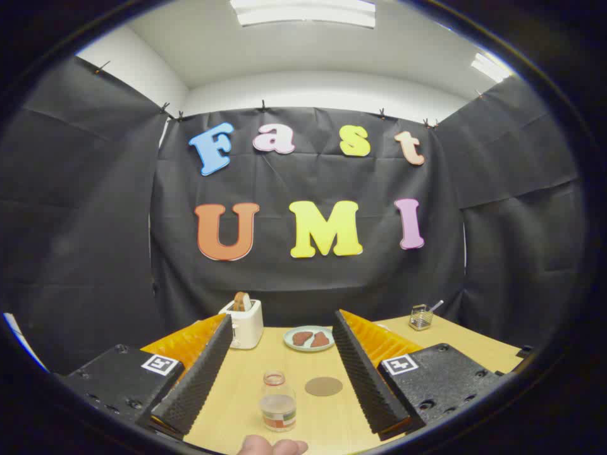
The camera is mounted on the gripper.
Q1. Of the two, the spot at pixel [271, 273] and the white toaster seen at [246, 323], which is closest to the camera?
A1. The white toaster seen at [246, 323].

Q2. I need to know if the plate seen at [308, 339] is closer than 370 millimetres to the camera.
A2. No.

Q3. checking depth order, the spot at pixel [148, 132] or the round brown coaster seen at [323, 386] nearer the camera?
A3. The round brown coaster seen at [323, 386].

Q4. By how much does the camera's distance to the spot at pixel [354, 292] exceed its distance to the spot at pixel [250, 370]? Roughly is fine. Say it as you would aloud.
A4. Four hundred sixty-six millimetres.

